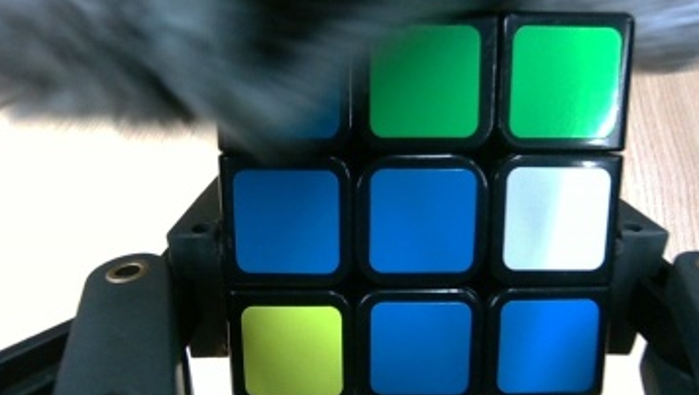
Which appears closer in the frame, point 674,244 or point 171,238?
point 171,238

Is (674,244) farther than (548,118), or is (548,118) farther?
(674,244)

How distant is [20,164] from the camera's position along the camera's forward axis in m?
0.228

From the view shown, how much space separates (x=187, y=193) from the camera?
20.1 cm

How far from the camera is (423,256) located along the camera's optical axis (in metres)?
0.071

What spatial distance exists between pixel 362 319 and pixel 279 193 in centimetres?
2.6

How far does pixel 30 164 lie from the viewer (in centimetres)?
22.7

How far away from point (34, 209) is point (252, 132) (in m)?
0.198

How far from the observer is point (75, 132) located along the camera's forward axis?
0.768 feet

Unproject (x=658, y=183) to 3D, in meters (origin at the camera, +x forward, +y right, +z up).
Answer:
(0.166, 0.125, 0.006)

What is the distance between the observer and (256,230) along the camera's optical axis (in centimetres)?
7.2

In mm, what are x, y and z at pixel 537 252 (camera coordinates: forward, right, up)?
(70, 32, -9)

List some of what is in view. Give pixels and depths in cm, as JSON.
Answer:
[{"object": "puzzle cube", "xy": [423, 258], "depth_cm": 7.1}]

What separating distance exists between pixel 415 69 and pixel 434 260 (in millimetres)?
31

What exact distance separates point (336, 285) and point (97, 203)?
17.8 cm

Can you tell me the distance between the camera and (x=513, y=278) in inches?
2.80

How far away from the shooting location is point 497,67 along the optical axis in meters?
0.065
